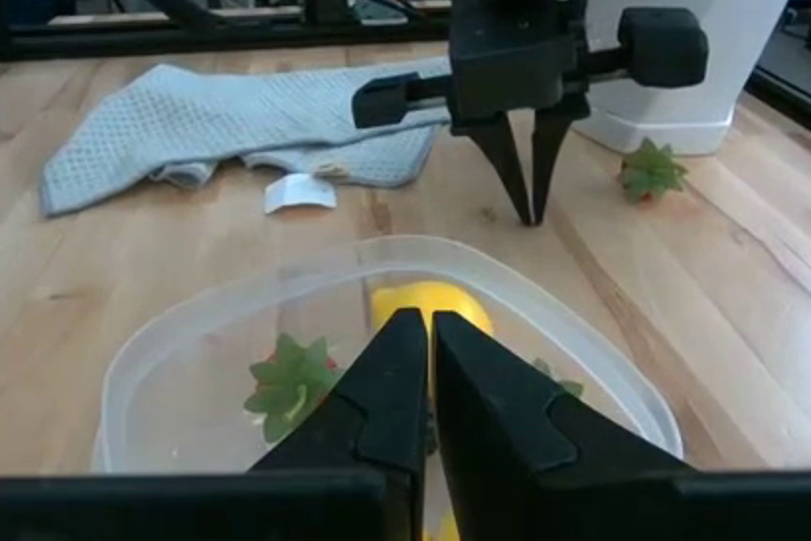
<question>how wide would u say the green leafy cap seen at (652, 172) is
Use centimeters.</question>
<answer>4 cm</answer>
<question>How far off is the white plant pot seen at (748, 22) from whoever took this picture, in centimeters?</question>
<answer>41 cm</answer>
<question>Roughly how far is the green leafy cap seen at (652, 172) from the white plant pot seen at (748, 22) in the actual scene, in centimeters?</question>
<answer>12 cm</answer>
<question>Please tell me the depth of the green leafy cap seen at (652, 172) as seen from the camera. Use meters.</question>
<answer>0.40 m</answer>
